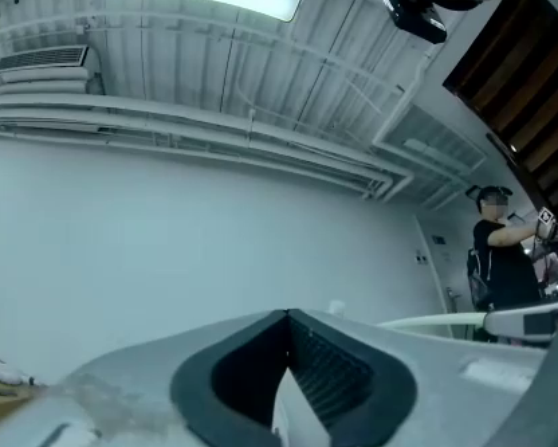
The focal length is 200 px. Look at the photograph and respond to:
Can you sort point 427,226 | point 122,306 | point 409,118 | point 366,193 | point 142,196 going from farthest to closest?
1. point 427,226
2. point 366,193
3. point 409,118
4. point 142,196
5. point 122,306

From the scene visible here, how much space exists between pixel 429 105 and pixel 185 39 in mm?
1968

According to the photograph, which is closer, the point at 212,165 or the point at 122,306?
the point at 122,306

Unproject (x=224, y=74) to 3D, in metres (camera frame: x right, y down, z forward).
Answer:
(-0.426, -1.156, 1.306)

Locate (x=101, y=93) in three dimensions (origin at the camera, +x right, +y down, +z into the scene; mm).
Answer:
(-1629, -1152, 1258)

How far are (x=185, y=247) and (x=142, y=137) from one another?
43.65 inches

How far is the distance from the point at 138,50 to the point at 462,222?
4.387 meters

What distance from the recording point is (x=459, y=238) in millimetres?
2407

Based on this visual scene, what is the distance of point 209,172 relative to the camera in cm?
165.4

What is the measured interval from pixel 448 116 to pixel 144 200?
2612mm

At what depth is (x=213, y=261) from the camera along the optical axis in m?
1.294

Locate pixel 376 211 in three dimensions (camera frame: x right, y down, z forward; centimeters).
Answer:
(105.3, -12.0, 206.4)

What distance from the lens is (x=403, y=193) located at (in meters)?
2.372

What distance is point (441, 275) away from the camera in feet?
6.163

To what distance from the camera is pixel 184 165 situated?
1.608 m

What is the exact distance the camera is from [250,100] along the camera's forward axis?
1502mm

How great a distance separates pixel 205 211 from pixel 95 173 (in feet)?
3.332

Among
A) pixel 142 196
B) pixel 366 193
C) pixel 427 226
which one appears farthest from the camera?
pixel 427 226

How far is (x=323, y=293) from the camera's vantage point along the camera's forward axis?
1.405 metres

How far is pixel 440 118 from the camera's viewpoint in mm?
1350

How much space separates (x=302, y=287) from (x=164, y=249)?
3.166 ft

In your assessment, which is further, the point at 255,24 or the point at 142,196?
the point at 142,196
